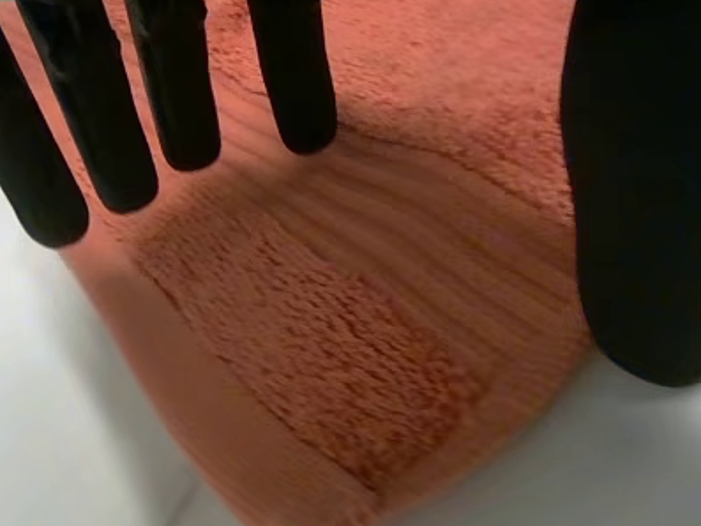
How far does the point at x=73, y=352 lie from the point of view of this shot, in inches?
6.6 inches
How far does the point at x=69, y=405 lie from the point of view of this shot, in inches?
6.1 inches
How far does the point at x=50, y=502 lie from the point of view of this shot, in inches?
5.3 inches
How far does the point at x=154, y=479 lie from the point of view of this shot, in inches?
5.0 inches
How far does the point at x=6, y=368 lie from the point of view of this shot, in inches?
7.0 inches
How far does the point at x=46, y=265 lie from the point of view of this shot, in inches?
8.2 inches
